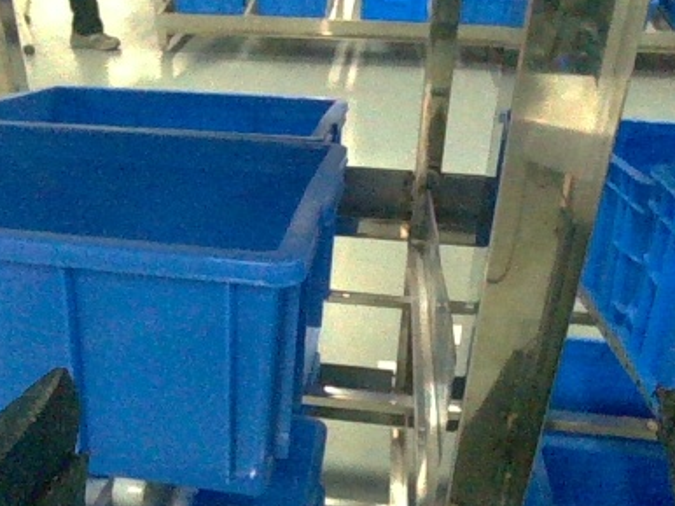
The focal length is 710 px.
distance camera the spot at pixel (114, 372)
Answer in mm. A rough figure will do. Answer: About 432 millimeters from the camera.
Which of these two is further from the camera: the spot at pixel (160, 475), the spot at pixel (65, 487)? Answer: the spot at pixel (160, 475)
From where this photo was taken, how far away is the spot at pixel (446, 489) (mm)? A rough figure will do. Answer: Approximately 358 millimeters.
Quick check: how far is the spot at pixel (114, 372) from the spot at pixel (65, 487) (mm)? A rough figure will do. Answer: Roughly 355 millimeters in a straight line.
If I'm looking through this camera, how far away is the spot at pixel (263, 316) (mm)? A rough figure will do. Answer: Looks like 408 millimeters.
